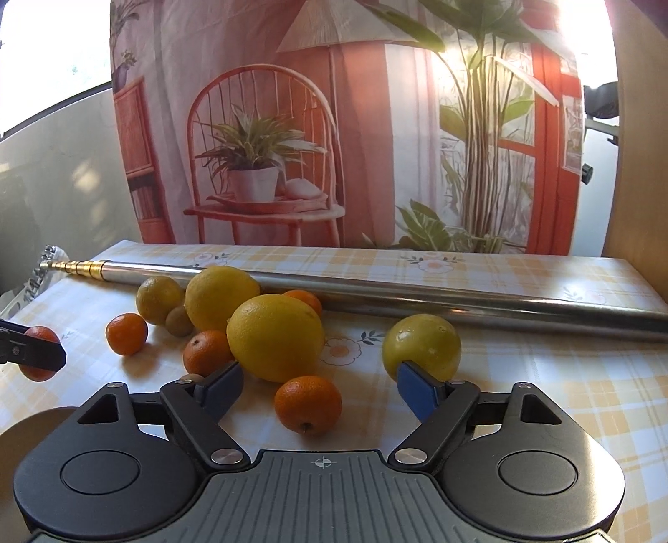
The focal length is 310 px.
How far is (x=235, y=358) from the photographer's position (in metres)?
0.198

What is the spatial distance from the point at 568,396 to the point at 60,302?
573 millimetres

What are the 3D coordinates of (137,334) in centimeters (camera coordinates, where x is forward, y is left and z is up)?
(22.9, 15.3, -3.5)

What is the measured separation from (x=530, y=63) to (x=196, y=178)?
2.703 ft

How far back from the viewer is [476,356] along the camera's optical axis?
198mm

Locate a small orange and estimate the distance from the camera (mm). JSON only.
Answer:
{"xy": [307, 402], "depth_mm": 150}

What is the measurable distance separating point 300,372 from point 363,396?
0.041 metres

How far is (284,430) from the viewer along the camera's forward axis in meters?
0.168

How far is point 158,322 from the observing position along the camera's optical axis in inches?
9.94

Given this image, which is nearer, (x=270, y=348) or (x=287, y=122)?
(x=270, y=348)

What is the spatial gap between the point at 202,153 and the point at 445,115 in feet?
1.892

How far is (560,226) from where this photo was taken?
0.467m

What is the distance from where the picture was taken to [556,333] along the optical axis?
7.61 inches

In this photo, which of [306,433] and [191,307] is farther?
[191,307]

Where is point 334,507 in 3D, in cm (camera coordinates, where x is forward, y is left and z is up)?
(4.4, -0.3, -3.7)

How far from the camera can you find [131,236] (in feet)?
3.704

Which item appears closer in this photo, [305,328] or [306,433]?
[306,433]

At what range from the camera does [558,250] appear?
1.597 ft
